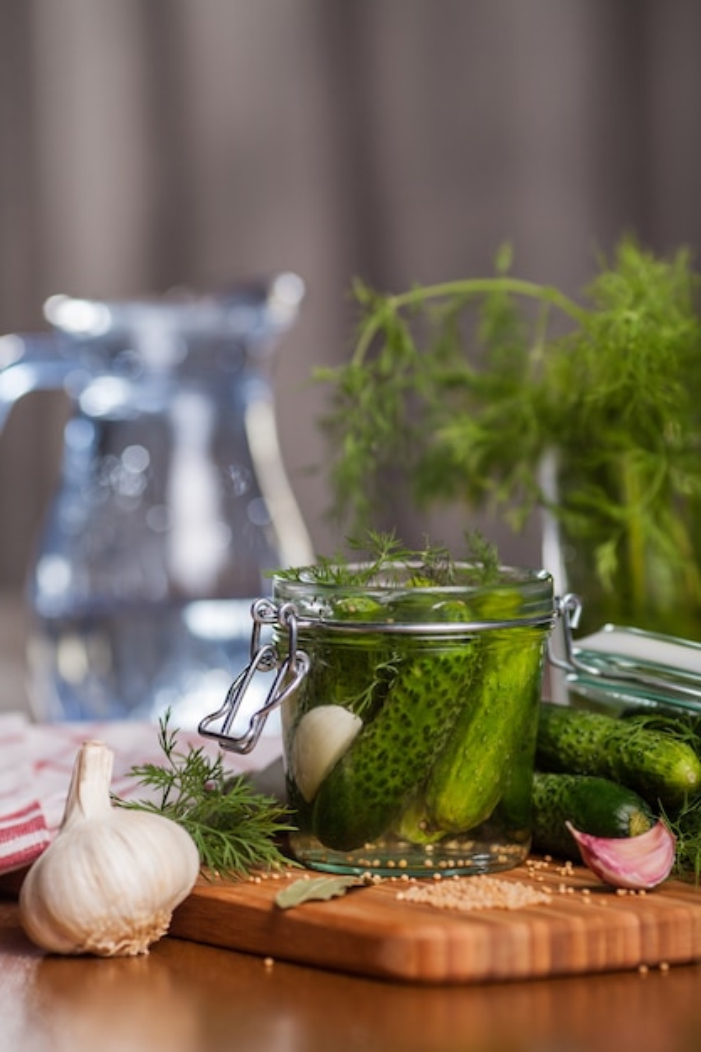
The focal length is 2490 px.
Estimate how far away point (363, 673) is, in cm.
81.5
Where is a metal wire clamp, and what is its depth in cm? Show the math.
Position in the image: (254, 666)
Edge pixels: (226, 750), (293, 607)
Span in the image = √((293 - 226)² + (750 - 607)²) = 158 px
Real span ≈ 5.3 cm
Distance from the camera = focal length × real span / span in the image = 2490 × 5.3 / 158 = 83.5 cm
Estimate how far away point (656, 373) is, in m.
1.036
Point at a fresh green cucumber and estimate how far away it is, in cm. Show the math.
Position in the image: (394, 746)
Edge pixels: (330, 847), (469, 642)
Span in the image = √((469 - 330)² + (847 - 642)²) = 248 px
Real span ≈ 8.0 cm
Distance from the camera = focal length × real span / span in the image = 2490 × 8.0 / 248 = 80.3 cm
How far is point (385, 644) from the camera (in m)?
0.812
